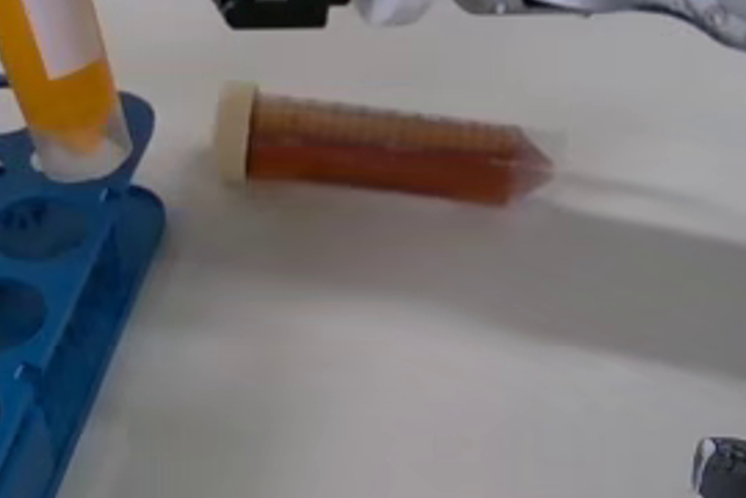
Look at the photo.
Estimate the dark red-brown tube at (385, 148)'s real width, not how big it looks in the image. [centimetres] 2.6 centimeters
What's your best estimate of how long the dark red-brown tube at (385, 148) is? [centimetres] 11.1 centimeters
